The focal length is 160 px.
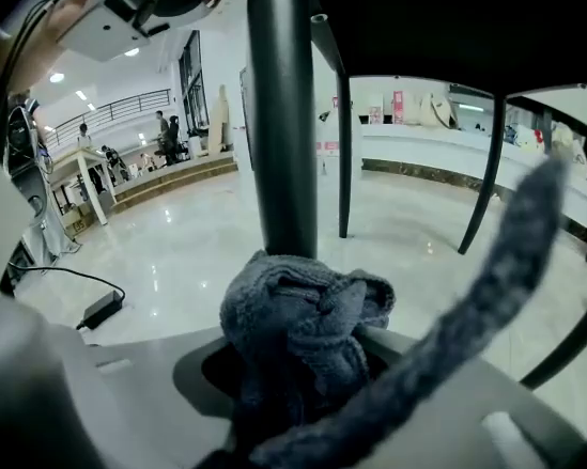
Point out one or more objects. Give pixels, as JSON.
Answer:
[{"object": "power adapter", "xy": [99, 308]}, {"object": "bunched grey cloth", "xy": [298, 324]}]

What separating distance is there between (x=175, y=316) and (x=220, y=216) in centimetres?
48.6

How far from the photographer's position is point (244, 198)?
0.864 meters

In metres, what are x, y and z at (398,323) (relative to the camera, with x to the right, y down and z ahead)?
(0.147, 0.125, 0.182)

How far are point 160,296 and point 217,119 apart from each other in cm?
352.0

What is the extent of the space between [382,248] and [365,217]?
185mm

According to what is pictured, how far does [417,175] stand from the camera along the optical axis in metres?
1.034

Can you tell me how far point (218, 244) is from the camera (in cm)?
46.3

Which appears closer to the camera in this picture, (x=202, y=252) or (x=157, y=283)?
(x=157, y=283)

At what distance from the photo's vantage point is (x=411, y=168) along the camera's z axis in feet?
3.463

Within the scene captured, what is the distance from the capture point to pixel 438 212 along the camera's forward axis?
0.485m

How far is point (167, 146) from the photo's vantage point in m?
3.082

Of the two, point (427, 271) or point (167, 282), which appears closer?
point (427, 271)

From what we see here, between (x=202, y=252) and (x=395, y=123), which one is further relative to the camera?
(x=395, y=123)

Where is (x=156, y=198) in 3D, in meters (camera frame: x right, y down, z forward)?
(-1.487, -0.404, 1.459)

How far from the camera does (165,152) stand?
3.090 metres

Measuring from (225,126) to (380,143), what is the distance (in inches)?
109.86

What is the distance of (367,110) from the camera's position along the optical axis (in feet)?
4.061
